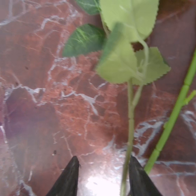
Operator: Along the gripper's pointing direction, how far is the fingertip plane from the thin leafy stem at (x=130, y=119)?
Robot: About 2.9 cm.
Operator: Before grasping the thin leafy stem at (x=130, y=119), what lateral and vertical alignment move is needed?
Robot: 2.6 cm right and 1.7 cm up, roughly.
